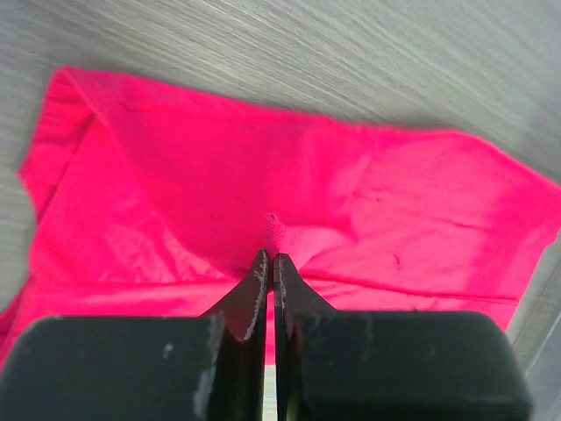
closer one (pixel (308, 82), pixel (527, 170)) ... Pixel (308, 82).
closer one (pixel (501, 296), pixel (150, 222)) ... Pixel (150, 222).
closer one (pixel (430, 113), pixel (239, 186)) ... Pixel (239, 186).
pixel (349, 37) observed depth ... 307 millimeters.
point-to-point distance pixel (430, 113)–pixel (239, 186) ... 222 millimeters.
